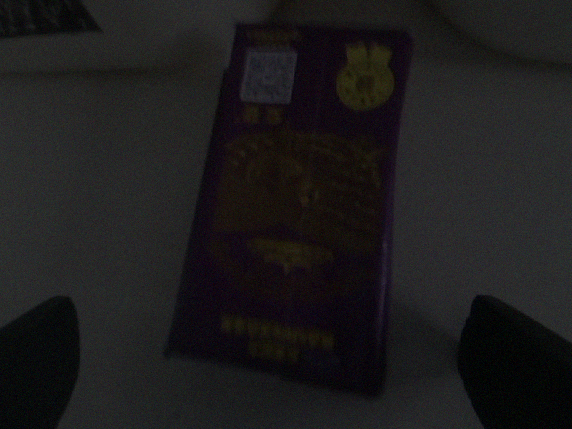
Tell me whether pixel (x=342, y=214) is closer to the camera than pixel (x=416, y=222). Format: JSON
{"answer": true}

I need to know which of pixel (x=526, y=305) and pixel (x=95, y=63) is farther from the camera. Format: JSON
{"answer": "pixel (x=95, y=63)"}

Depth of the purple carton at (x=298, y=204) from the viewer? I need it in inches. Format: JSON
{"answer_in": 4.4}

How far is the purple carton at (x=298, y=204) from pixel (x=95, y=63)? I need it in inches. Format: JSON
{"answer_in": 3.4}

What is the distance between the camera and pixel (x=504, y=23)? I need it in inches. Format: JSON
{"answer_in": 5.4}

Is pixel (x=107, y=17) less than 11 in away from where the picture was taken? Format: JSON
{"answer": true}

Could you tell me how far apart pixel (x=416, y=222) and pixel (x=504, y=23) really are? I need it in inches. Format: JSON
{"answer_in": 2.4}

